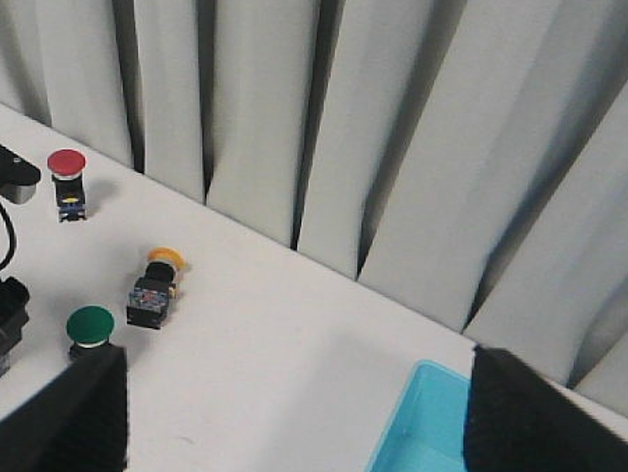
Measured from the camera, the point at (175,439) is 60.2 cm away.
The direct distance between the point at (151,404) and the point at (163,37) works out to 34.3 cm.
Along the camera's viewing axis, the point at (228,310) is 70.9 cm out.
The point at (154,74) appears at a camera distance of 69.2 cm.
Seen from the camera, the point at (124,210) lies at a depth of 78.5 cm.
